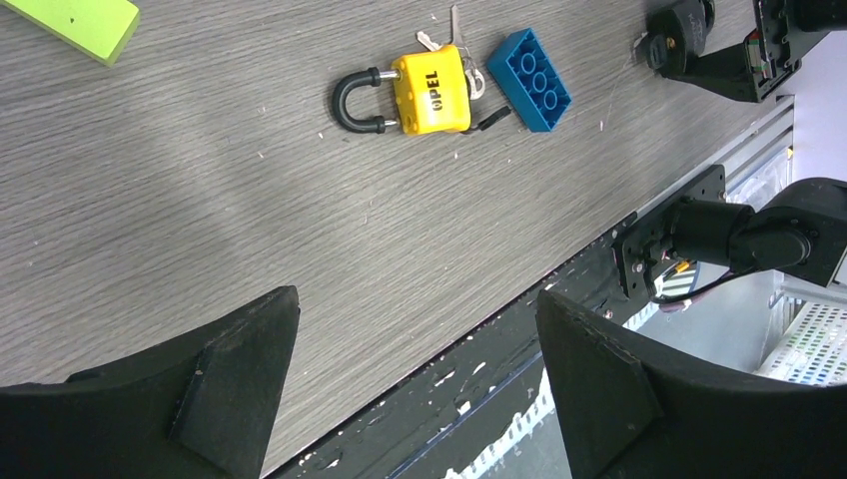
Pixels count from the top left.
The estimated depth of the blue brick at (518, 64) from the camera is 0.282 m.
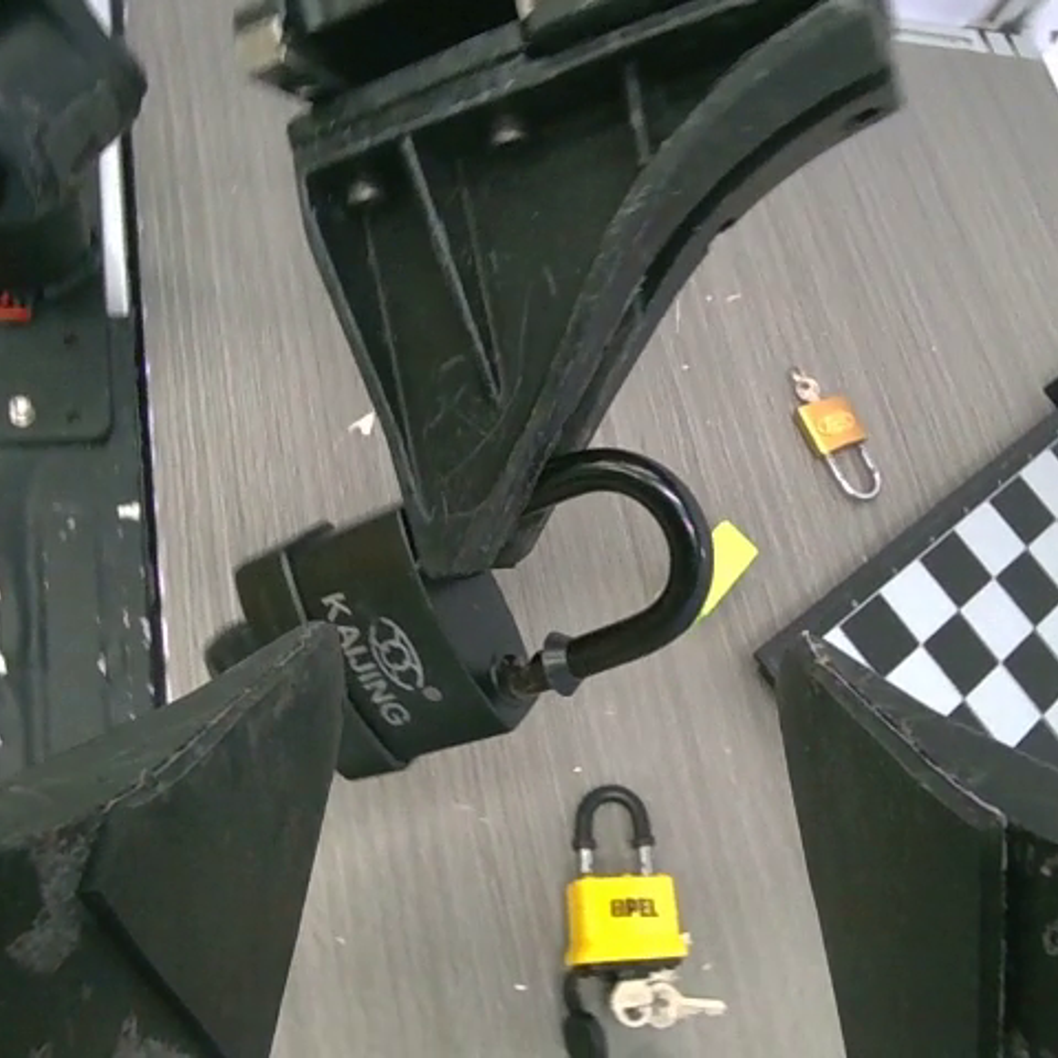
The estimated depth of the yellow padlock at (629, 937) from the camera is 0.390 m.
